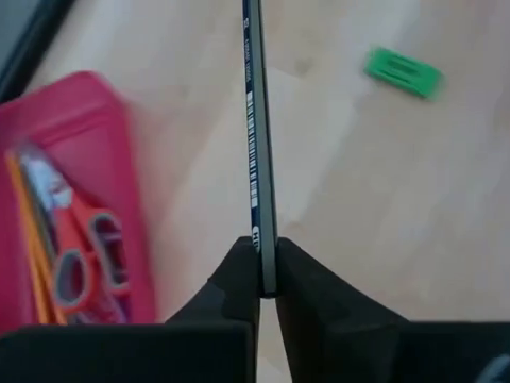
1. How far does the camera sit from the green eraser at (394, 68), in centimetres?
It's about 23.6 cm away.
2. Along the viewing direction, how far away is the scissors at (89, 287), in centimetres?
It's 24.4 cm away.
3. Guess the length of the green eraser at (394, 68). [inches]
Estimated 1.9 in.
